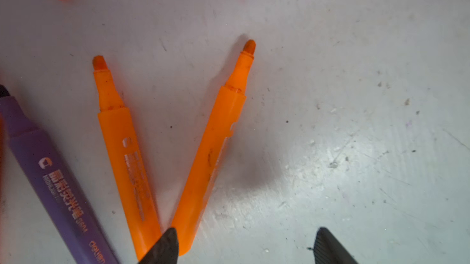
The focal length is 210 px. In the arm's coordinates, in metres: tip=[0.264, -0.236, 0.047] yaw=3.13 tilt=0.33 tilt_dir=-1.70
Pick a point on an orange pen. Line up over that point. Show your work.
Orange pen: pixel (230, 99)
Spot straight below the gripper: (242, 200)
Gap right in the picture ≈ -0.006 m
Gap up in the picture ≈ 0.059 m
Picture right, in the arm's axes = (cos(yaw), sin(yaw)) = (cos(3.13), sin(3.13)) = (-1.000, 0.012)
Picture up, in the arm's axes = (-sin(yaw), cos(yaw)) = (-0.012, -1.000)
Move = gap right × picture right + gap up × picture up = -0.006 × (-1.000, 0.012) + 0.059 × (-0.012, -1.000) = (0.005, -0.059) m
Target = tip + move = (0.264, -0.236) + (0.005, -0.059) = (0.269, -0.295) m
Length of the move = √(0.005² + (-0.059)²) = 0.059 m
Lined up before moving (within 0.02 m)? 0.059 ≥ 0.02, so no
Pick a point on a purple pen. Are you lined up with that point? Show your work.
Purple pen: pixel (57, 189)
Spot straight below the gripper: (242, 200)
Gap right in the picture ≈ -0.100 m
Gap up in the picture ≈ 0.014 m
Picture right, in the arm's axes = (cos(yaw), sin(yaw)) = (cos(3.13), sin(3.13)) = (-1.000, 0.012)
Picture up, in the arm's axes = (-sin(yaw), cos(yaw)) = (-0.012, -1.000)
Move = gap right × picture right + gap up × picture up = -0.100 × (-1.000, 0.012) + 0.014 × (-0.012, -1.000) = (0.100, -0.015) m
Target = tip + move = (0.264, -0.236) + (0.100, -0.015) = (0.364, -0.251) m
Length of the move = √(0.100² + (-0.015)²) = 0.101 m
Lined up (within 0.02 m)? 0.101 ≥ 0.02, so no
